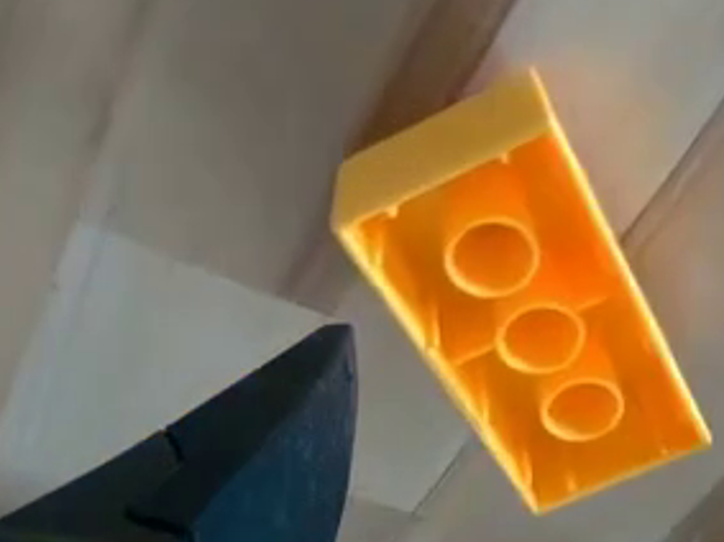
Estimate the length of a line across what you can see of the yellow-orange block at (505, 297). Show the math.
Actual size ≈ 6.3 cm
Edges: (420, 120), (598, 488)
Size in the image = √((598 − 420)² + (488 − 120)²) = 409 px
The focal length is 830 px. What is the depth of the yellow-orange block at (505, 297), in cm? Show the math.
Depth = focal length × actual size ÷ size in the image = 830 × 6.3 ÷ 409 = 12.8 cm
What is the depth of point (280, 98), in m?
0.122
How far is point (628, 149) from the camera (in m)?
0.130
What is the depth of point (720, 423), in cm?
16.1
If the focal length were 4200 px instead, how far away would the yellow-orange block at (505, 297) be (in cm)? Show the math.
Depth = focal length × actual size ÷ size in the image = 4200 × 6.3 ÷ 409 = 64.7 cm
